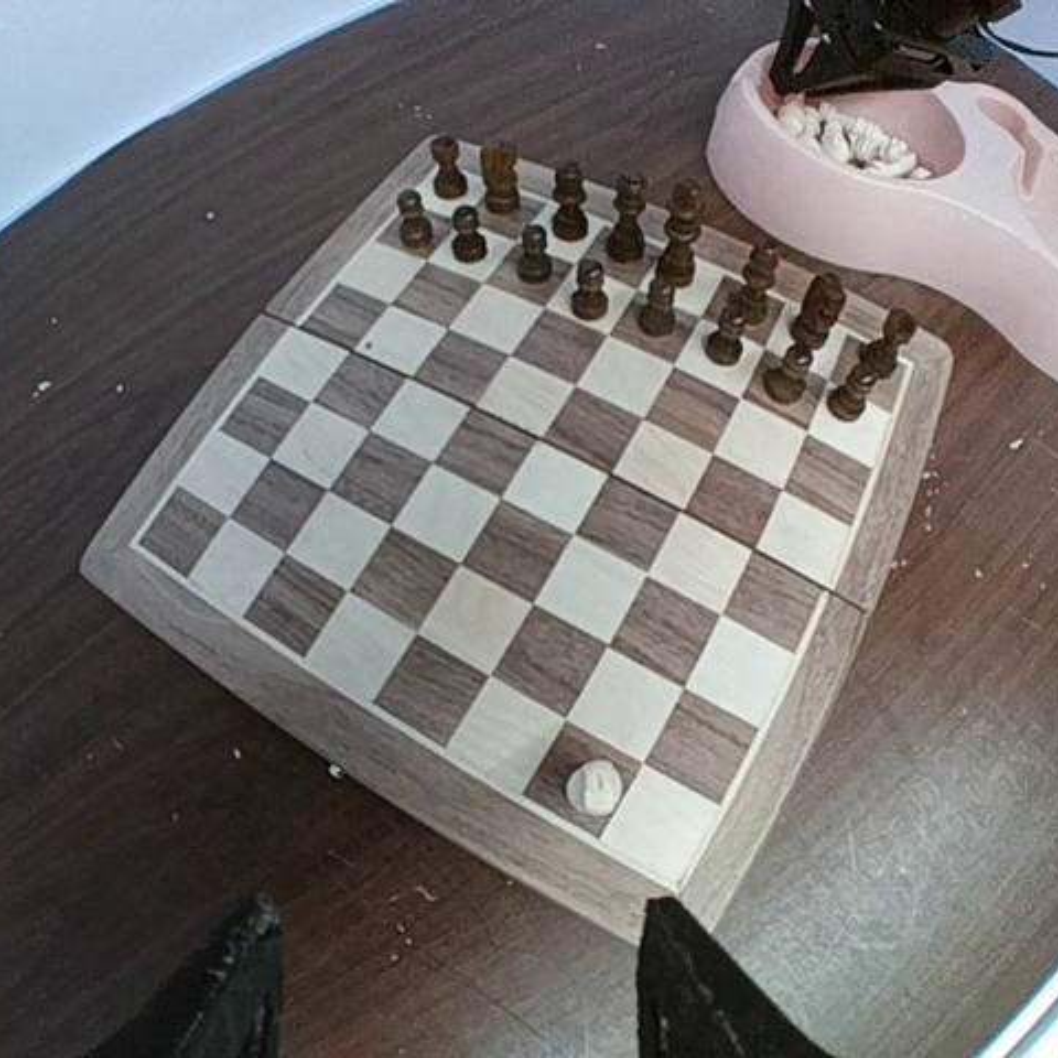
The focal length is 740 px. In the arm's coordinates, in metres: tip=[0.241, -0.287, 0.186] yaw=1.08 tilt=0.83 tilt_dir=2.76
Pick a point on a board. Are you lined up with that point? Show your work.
Board: at (494, 541)
Spot straight below the gripper: (514, 884)
Offset right in the picture ~ -0.004 m
Offset up in the picture ~ 0.122 m
Picture right, in the arm's axes = (cos(yaw), sin(yaw)) = (cos(1.08), sin(1.08)) = (0.471, 0.882)
Picture up, in the arm's axes = (-sin(yaw), cos(yaw)) = (-0.882, 0.471)
Move = offset right * picture right + offset up * picture up = -0.004 * (0.471, 0.882) + 0.122 * (-0.882, 0.471) = (-0.109, 0.054) m
Target = tip + move = (0.241, -0.287) + (-0.109, 0.054) = (0.132, -0.233) m
Length of the move = sqrt((-0.109)**2 + 0.054**2) = 0.122 m
Lined up (within 0.02 m)? 0.122 >= 0.02, so no
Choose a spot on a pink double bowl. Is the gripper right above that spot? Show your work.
Pink double bowl: at (1023, 230)
Spot straight below the gripper: (514, 884)
Offset right in the picture ~ 0.266 m
Offset up in the picture ~ 0.264 m
Picture right, in the arm's axes = (cos(yaw), sin(yaw)) = (cos(1.08), sin(1.08)) = (0.471, 0.882)
Picture up, in the arm's axes = (-sin(yaw), cos(yaw)) = (-0.882, 0.471)
Move = offset right * picture right + offset up * picture up = 0.266 * (0.471, 0.882) + 0.264 * (-0.882, 0.471) = (-0.108, 0.359) m
Target = tip + move = (0.241, -0.287) + (-0.108, 0.359) = (0.133, 0.072) m
Length of the move = sqrt((-0.108)**2 + 0.359**2) = 0.375 m
Lined up (within 0.02 m)? 0.375 >= 0.02, so no
